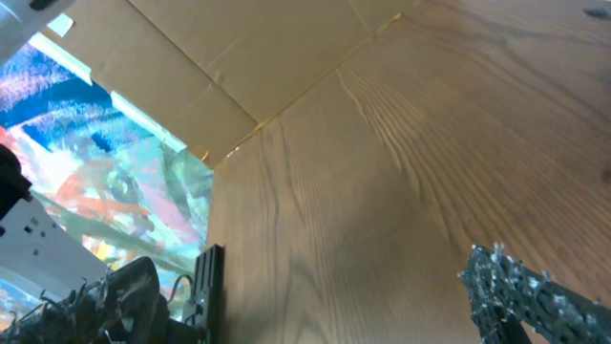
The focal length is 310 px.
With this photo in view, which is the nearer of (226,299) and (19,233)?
(19,233)

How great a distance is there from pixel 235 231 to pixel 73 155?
58.0cm

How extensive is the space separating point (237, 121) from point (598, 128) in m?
0.758

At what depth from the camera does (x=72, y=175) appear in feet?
2.986

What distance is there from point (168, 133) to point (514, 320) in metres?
0.920

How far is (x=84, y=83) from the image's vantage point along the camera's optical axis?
2.519 ft

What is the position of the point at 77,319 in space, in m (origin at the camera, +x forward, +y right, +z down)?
(0.063, -0.046, 0.031)

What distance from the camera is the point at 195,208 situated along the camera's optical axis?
3.432ft

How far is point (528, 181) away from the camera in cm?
34.0

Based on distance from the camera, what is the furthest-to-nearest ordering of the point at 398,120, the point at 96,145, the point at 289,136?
the point at 96,145 > the point at 289,136 > the point at 398,120

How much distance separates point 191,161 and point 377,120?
603 millimetres

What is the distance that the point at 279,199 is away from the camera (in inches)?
24.77

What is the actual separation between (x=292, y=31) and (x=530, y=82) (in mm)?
531

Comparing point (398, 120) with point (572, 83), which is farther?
point (398, 120)

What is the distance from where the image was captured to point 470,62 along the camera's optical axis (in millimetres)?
512

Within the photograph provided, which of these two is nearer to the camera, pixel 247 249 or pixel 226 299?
pixel 226 299

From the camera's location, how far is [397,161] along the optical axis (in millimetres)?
482

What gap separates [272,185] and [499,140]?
43.2 centimetres

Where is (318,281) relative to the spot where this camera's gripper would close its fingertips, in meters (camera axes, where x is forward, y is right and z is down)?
(0.346, 0.023, 0.123)

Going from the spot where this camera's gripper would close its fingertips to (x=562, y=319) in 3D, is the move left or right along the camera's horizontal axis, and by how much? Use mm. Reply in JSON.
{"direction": "right", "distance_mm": 51}

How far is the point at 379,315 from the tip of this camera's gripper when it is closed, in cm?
30.7

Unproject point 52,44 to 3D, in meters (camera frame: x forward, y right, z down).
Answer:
(0.710, -0.578, -0.292)

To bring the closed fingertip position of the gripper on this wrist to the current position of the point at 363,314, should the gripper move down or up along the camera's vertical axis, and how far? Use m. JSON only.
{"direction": "down", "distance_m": 0.138}

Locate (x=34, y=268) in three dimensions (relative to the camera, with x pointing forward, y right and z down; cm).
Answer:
(29.3, -25.6, 9.4)

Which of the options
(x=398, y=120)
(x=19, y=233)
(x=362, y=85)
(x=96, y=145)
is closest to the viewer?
(x=19, y=233)

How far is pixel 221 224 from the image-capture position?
71.3cm

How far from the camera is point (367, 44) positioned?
794mm
